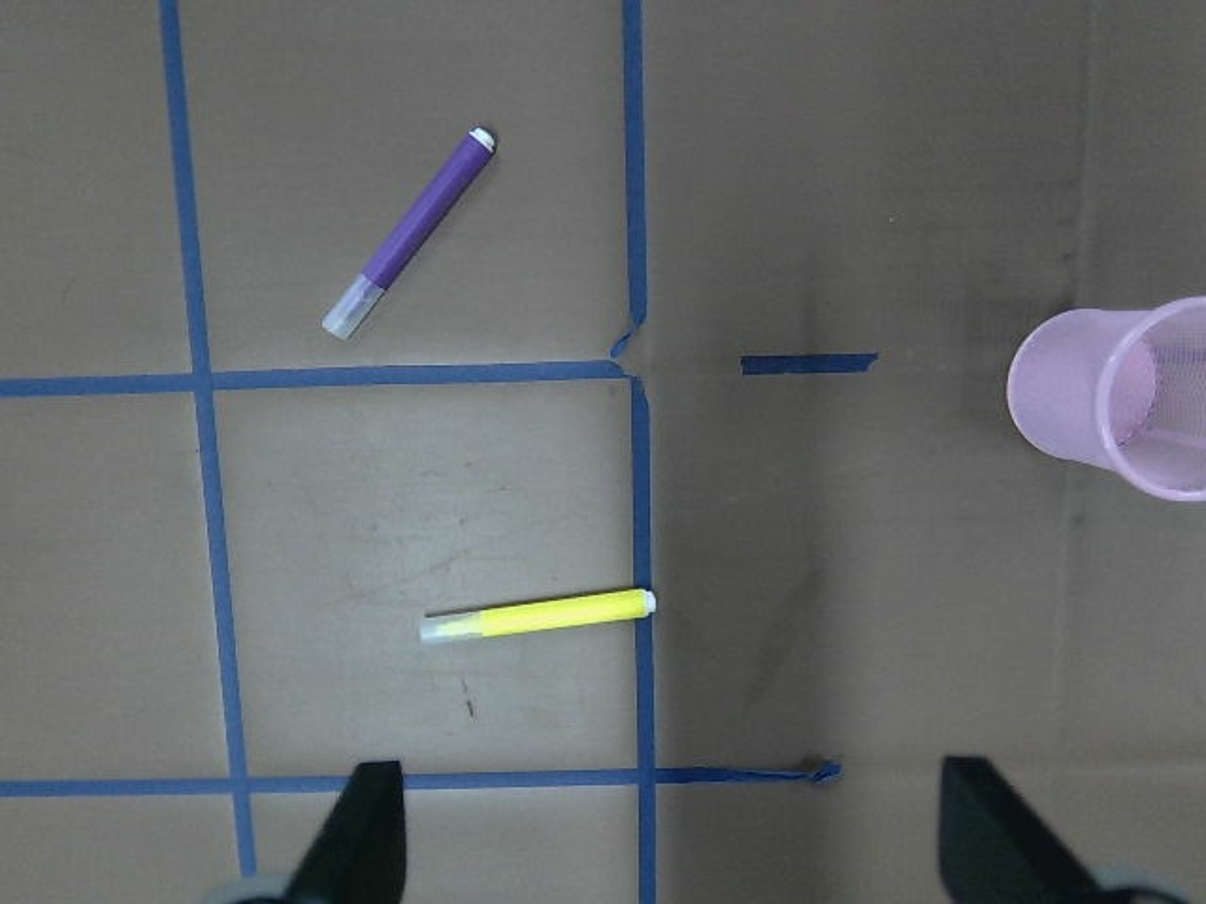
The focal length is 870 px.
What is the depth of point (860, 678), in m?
0.502
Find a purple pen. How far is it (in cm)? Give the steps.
Pixel: (475, 149)
Edge pixels: (332, 332), (489, 132)
Apparent size = sqrt((489 - 332)^2 + (332 - 132)^2) = 254 px
Real size: about 13.5 cm
Depth = focal length * real size / apparent size = 870 * 13.5 / 254 = 46.2 cm
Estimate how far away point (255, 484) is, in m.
0.485
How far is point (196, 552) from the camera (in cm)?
49.1
